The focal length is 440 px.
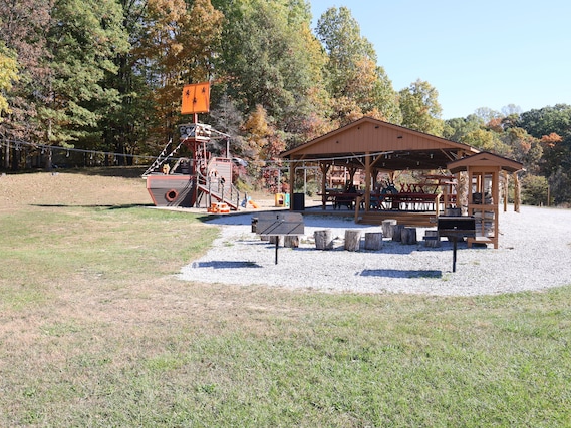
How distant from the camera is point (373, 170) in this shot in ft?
78.7

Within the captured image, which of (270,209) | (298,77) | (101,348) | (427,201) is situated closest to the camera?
(101,348)

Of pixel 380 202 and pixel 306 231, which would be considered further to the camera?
pixel 380 202

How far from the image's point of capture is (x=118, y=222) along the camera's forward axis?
16.6 m

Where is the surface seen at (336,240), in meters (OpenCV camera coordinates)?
(1.39, 0.71, 11.93)

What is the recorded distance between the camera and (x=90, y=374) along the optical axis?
3659 mm

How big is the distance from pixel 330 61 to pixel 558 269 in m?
38.9

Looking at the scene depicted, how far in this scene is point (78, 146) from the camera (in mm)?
39676

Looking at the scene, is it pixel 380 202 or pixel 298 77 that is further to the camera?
pixel 298 77

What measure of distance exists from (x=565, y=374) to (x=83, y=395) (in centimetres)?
378

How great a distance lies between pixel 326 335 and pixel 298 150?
1448 centimetres

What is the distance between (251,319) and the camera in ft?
16.8

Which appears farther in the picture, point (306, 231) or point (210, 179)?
point (210, 179)

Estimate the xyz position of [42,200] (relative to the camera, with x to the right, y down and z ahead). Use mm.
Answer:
(-13082, -704, 23661)

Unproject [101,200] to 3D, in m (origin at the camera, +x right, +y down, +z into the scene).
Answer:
(-10.08, -0.72, 24.13)

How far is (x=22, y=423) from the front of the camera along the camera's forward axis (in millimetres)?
2982

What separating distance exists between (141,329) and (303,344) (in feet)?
5.88

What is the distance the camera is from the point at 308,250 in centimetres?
1064

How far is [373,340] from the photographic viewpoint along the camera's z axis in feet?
14.1

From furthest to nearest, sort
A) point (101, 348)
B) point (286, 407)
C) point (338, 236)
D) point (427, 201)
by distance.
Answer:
1. point (427, 201)
2. point (338, 236)
3. point (101, 348)
4. point (286, 407)

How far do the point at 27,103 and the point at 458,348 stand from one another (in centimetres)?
3343

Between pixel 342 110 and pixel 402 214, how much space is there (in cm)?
2599

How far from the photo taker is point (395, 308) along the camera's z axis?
5.57m
